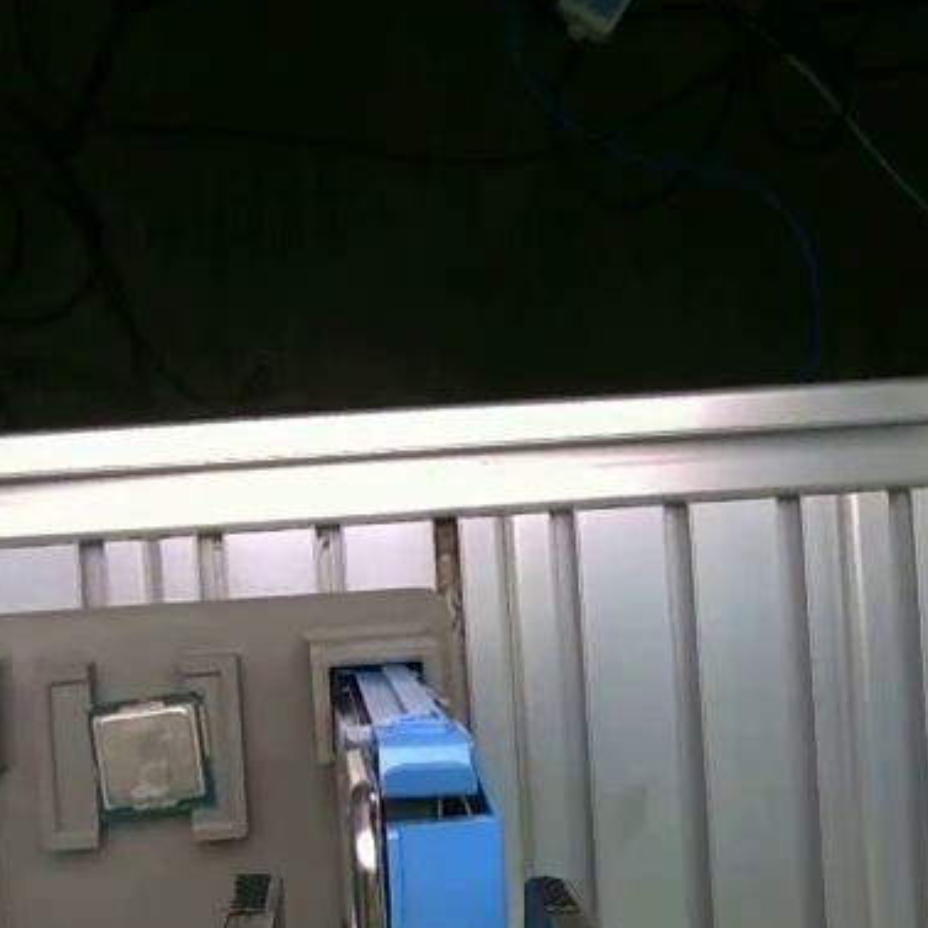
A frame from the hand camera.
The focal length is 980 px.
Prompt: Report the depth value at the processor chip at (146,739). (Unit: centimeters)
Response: 30.9 centimeters

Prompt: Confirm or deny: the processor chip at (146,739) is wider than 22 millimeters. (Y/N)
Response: Y

